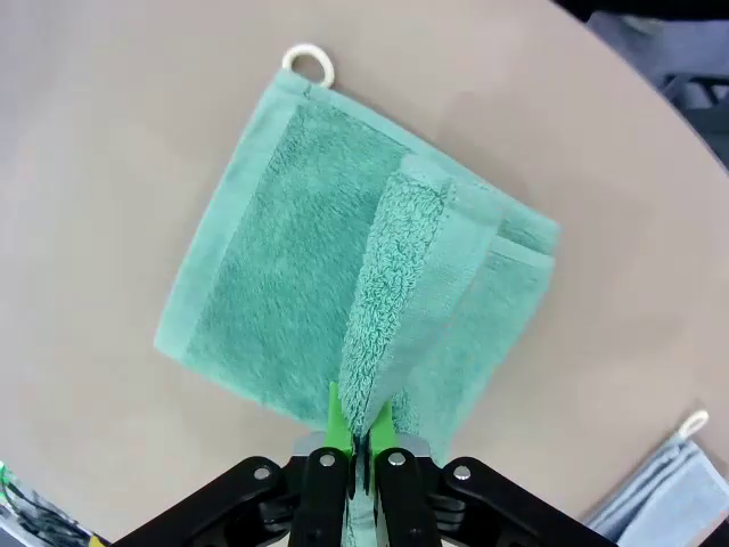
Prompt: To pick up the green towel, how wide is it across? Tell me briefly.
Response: Looks like 186 mm.

